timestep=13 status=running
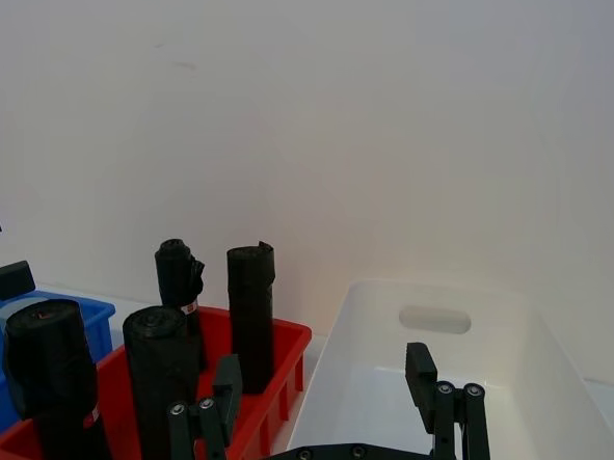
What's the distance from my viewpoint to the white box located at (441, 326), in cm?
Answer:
47.3
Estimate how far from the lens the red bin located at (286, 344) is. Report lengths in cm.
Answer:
45.9
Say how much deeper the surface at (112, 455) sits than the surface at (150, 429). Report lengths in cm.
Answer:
8.8
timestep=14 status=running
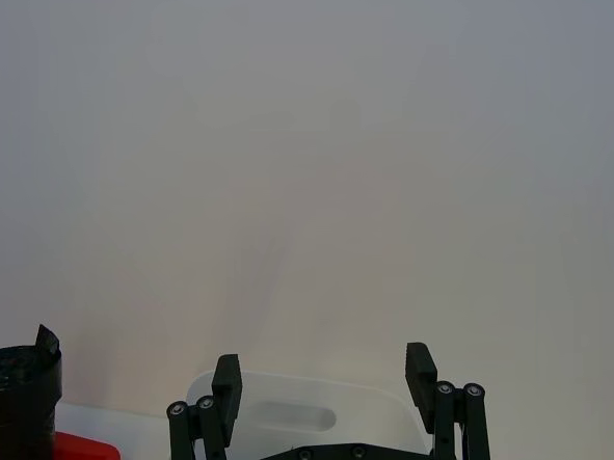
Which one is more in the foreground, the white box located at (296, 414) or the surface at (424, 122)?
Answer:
surface at (424, 122)
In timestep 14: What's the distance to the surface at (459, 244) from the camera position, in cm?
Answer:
36.4
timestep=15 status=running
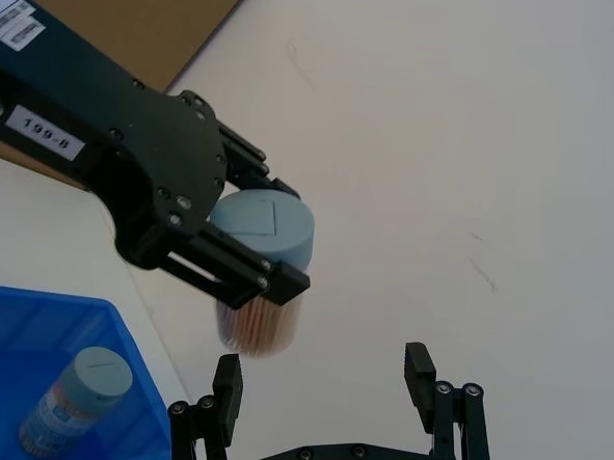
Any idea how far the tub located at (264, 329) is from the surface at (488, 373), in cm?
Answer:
25.0
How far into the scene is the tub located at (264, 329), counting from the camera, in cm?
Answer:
20.5
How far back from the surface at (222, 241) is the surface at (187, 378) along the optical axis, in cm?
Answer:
36.8
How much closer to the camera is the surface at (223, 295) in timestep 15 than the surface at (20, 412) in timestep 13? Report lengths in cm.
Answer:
11.1
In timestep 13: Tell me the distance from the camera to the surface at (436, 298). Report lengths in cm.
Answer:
46.5
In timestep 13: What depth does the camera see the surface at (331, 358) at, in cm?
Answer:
37.1
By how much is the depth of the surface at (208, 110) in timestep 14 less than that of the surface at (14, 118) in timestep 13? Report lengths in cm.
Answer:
31.0
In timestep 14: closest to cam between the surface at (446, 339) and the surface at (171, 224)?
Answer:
surface at (171, 224)
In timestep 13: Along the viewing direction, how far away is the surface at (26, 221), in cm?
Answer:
68.5
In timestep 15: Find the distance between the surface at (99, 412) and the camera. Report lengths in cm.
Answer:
32.5
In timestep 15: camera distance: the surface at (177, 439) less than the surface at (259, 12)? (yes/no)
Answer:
Yes
